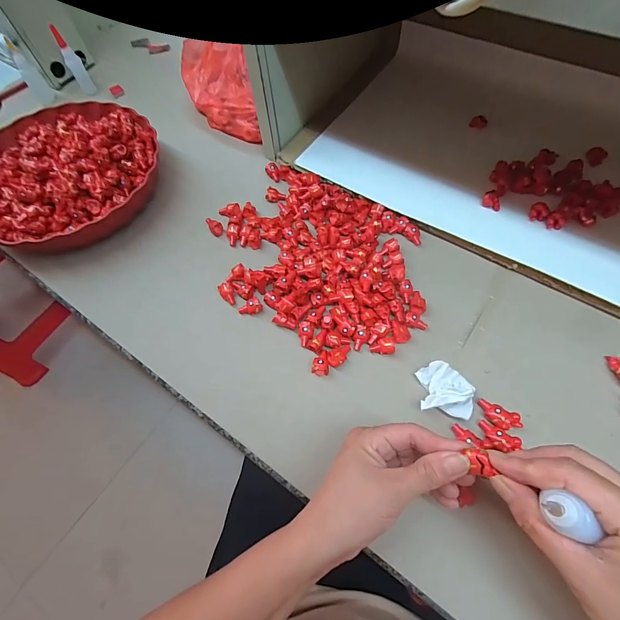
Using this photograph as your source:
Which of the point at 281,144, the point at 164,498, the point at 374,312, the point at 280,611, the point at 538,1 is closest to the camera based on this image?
the point at 538,1

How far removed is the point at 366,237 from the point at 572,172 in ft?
0.904

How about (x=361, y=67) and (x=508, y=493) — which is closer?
(x=508, y=493)

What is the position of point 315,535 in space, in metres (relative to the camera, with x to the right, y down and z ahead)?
(0.004, 0.154, 0.237)

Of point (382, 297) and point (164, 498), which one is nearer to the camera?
point (382, 297)

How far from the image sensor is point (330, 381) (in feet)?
1.120

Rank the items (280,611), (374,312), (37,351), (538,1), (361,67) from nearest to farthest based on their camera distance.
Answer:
1. (538,1)
2. (280,611)
3. (374,312)
4. (361,67)
5. (37,351)

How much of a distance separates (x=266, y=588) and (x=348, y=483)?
0.088 meters

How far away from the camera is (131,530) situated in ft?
2.783

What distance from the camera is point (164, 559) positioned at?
904 millimetres

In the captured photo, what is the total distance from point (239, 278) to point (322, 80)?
0.312 metres

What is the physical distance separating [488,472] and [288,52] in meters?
0.468

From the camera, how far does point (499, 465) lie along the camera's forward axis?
224 millimetres

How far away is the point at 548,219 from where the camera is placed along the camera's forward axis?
39.1 cm

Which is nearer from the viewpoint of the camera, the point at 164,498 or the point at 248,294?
the point at 248,294

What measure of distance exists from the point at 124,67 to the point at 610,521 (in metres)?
0.908

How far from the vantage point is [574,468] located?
7.85 inches

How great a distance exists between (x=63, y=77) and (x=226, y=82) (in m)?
0.346

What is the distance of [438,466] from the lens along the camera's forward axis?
0.241 metres

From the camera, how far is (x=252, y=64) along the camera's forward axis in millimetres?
384

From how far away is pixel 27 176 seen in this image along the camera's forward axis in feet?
1.424

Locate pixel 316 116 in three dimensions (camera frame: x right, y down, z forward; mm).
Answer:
(9, -281, 502)

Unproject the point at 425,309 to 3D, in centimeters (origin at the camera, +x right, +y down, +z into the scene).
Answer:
(12.1, -0.1, 36.2)
